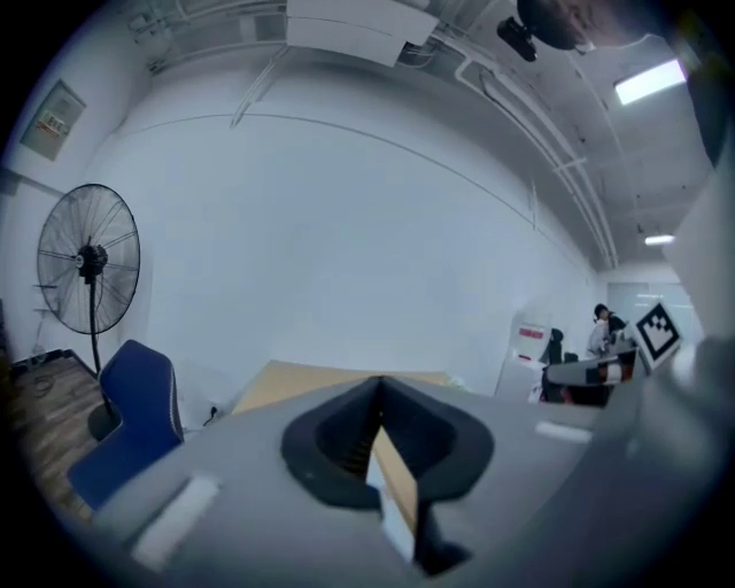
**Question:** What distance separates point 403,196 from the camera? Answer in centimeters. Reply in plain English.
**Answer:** From the lens, point 403,196 is about 101.5 centimeters away.

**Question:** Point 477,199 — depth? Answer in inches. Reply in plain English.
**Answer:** In camera coordinates, point 477,199 has a depth of 47.0 inches.

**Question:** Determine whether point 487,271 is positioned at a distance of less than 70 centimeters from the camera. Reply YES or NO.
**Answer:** NO

